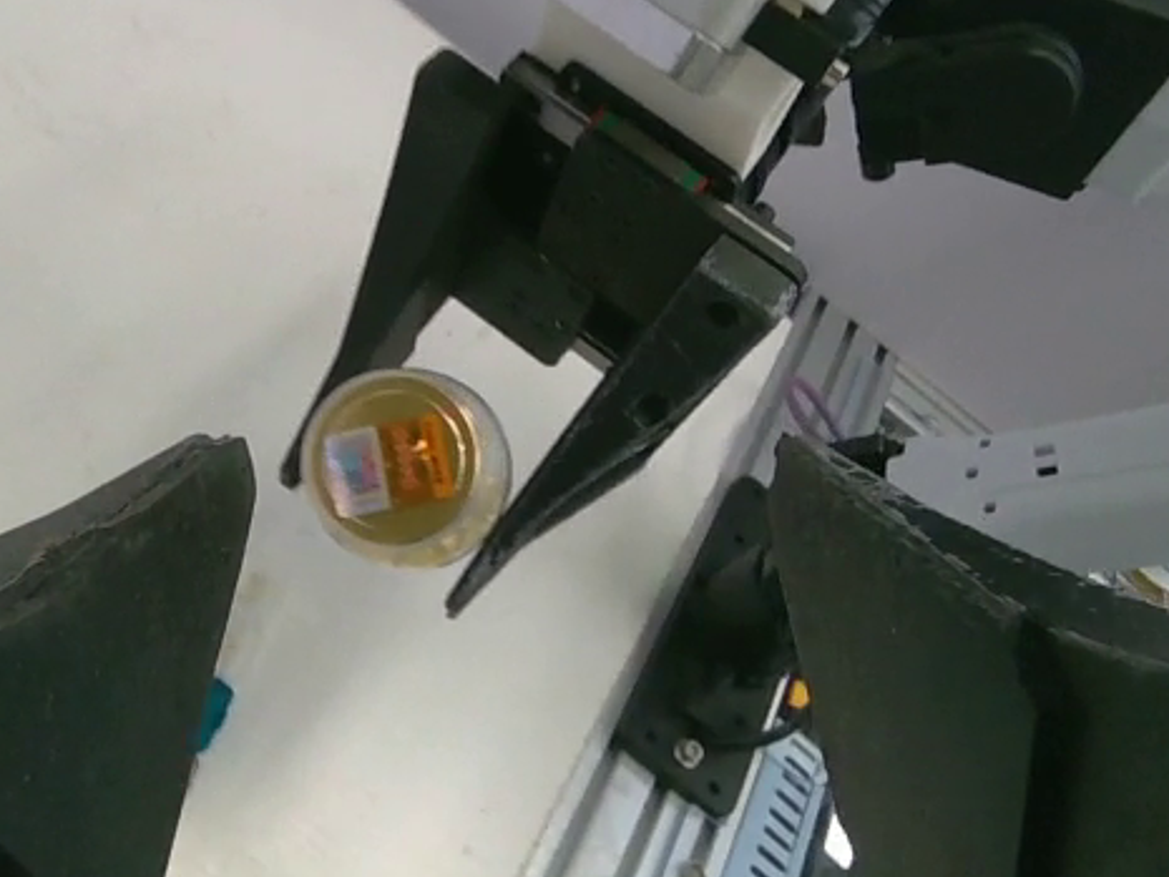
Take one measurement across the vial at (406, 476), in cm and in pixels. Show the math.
Actual size ≈ 4.3 cm
Endpoints: (406, 370), (406, 566)
Size in the image = 566 − 370 = 196 px
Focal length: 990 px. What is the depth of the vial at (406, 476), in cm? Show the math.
Distance = focal length × actual size ÷ size in the image = 990 × 4.3 ÷ 196 = 21.7 cm
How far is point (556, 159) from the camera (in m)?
0.253
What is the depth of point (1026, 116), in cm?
25.0
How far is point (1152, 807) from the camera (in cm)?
6.0
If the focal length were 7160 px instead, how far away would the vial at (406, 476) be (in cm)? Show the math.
Distance = focal length × actual size ÷ size in the image = 7160 × 4.3 ÷ 196 = 157.1 cm
